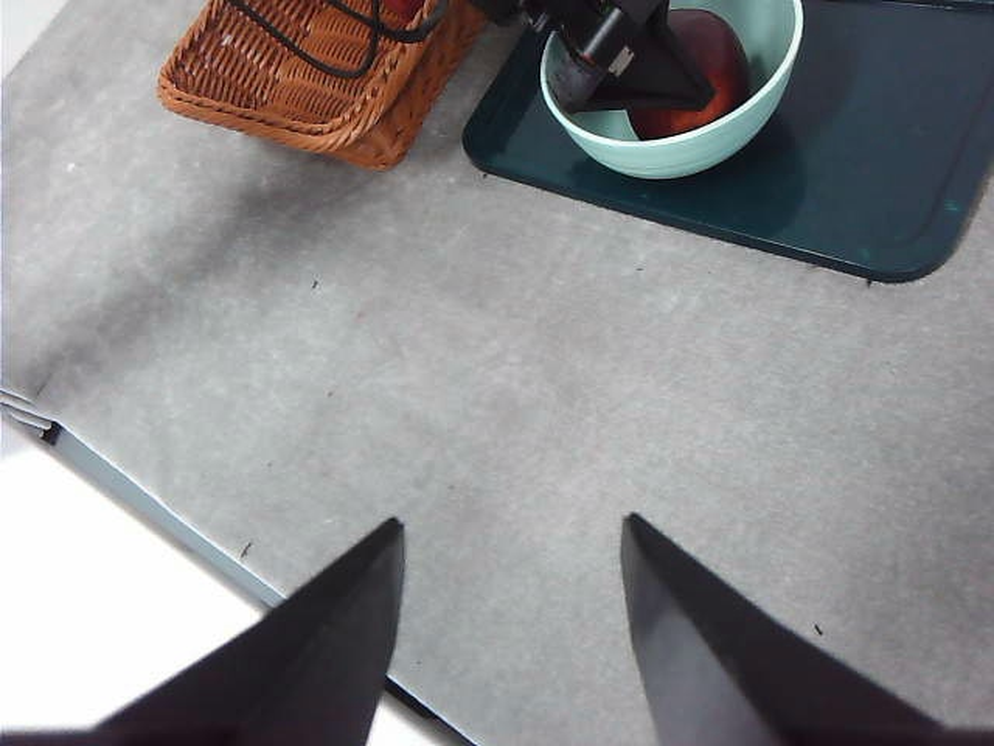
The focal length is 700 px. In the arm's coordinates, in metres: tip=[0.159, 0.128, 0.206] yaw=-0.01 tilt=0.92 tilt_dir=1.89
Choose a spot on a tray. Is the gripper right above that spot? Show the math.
Tray: at (872, 170)
Going straight down, the gripper lands at: (691, 652)
Gap right in the picture ~ 0.108 m
Gap up in the picture ~ 0.203 m
Picture right, in the arm's axes = (cos(yaw), sin(yaw)) = (cos(-0.01), sin(-0.01)) = (1.000, -0.010)
Picture up, in the arm's axes = (-sin(yaw), cos(yaw)) = (0.010, 1.000)
Move = gap right * picture right + gap up * picture up = 0.108 * (1.000, -0.010) + 0.203 * (0.010, 1.000) = (0.110, 0.202) m
Target = tip + move = (0.159, 0.128) + (0.110, 0.202) = (0.269, 0.330) m
Distance to move = sqrt(0.110**2 + 0.202**2) = 0.230 m
Lined up (within 0.02 m)? 0.230 >= 0.02, so no
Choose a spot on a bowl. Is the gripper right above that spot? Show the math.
Bowl: at (667, 154)
Going straight down, the gripper lands at: (691, 652)
Gap right in the picture ~ 0.022 m, ignoring height (the point only appears left of the landing spot because of the viewpoint)
Gap up in the picture ~ 0.200 m
Picture right, in the arm's axes = (cos(yaw), sin(yaw)) = (cos(-0.01), sin(-0.01)) = (1.000, -0.010)
Picture up, in the arm's axes = (-sin(yaw), cos(yaw)) = (0.010, 1.000)
Move = gap right * picture right + gap up * picture up = 0.022 * (1.000, -0.010) + 0.200 * (0.010, 1.000) = (0.024, 0.200) m
Target = tip + move = (0.159, 0.128) + (0.024, 0.200) = (0.183, 0.328) m
Distance to move = sqrt(0.024**2 + 0.200**2) = 0.201 m
Lined up (within 0.02 m)? 0.201 >= 0.02, so no
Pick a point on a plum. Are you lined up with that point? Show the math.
Plum: at (699, 72)
Going straight down, the gripper lands at: (691, 652)
Gap right in the picture ~ 0.042 m
Gap up in the picture ~ 0.235 m
Picture right, in the arm's axes = (cos(yaw), sin(yaw)) = (cos(-0.01), sin(-0.01)) = (1.000, -0.010)
Picture up, in the arm's axes = (-sin(yaw), cos(yaw)) = (0.010, 1.000)
Move = gap right * picture right + gap up * picture up = 0.042 * (1.000, -0.010) + 0.235 * (0.010, 1.000) = (0.044, 0.235) m
Target = tip + move = (0.159, 0.128) + (0.044, 0.235) = (0.203, 0.363) m
Distance to move = sqrt(0.044**2 + 0.235**2) = 0.239 m
Lined up (within 0.02 m)? 0.239 >= 0.02, so no
